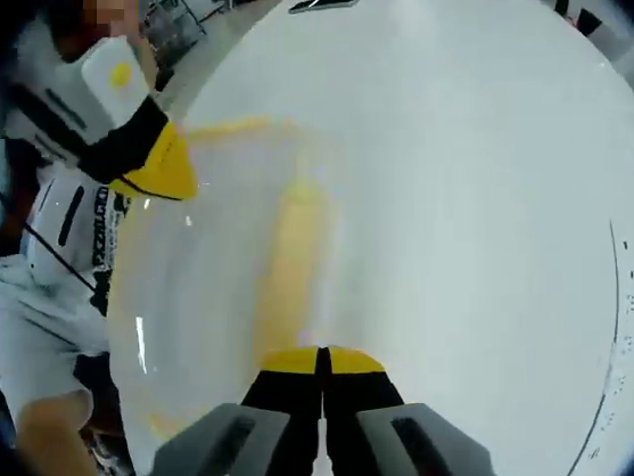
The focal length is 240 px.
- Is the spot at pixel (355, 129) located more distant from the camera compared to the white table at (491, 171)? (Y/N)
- Y
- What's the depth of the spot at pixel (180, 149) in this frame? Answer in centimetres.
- Estimated at 9 cm.
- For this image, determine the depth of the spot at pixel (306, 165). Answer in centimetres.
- 21 cm or so.
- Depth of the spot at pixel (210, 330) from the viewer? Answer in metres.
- That's 0.18 m.
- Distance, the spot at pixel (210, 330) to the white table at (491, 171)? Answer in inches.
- They're about 11 in apart.
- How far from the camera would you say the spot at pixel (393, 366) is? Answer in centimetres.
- The spot at pixel (393, 366) sits about 14 cm away.
